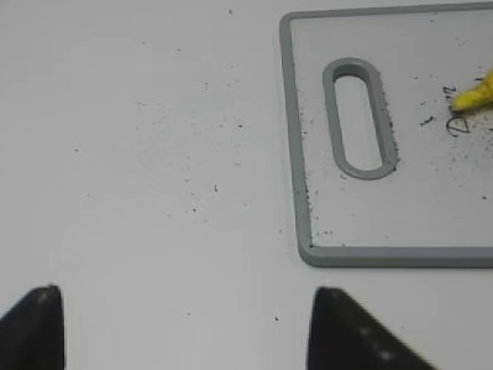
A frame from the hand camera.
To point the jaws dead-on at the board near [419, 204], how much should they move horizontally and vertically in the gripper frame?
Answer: right: 146 millimetres, down: 77 millimetres
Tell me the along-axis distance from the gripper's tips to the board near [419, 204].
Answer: 244 millimetres
